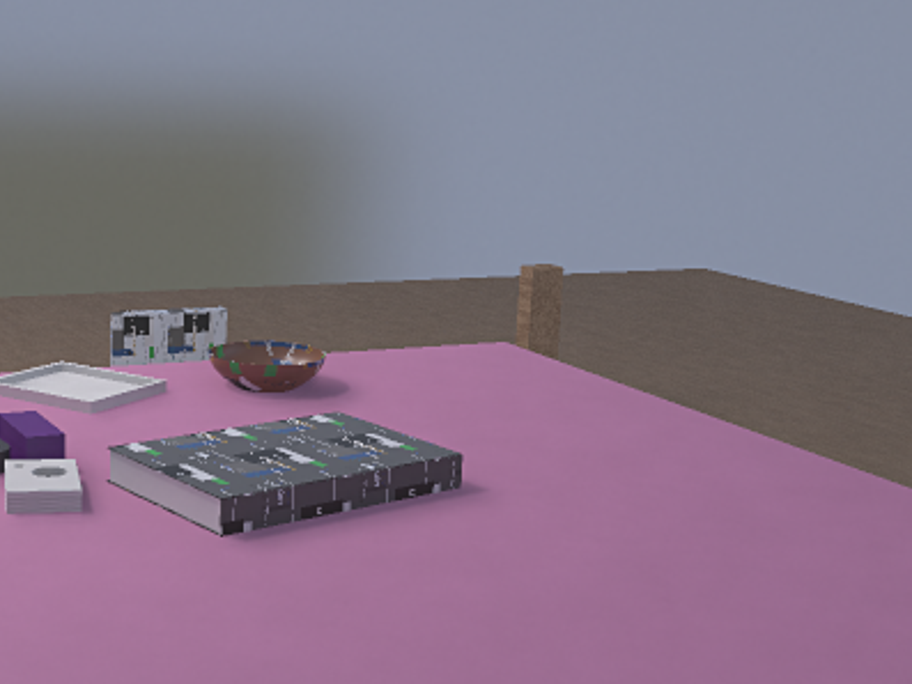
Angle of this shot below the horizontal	11°
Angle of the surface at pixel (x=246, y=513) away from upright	0°
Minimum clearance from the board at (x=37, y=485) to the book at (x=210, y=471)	0.9 inches
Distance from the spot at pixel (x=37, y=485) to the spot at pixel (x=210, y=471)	4.8 inches
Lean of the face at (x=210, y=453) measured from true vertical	90°
